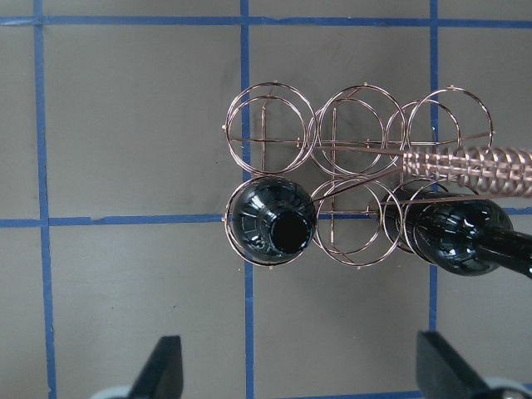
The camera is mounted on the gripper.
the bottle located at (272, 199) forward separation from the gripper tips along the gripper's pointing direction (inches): 5.7
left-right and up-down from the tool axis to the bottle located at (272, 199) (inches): left 0.4, up 1.8
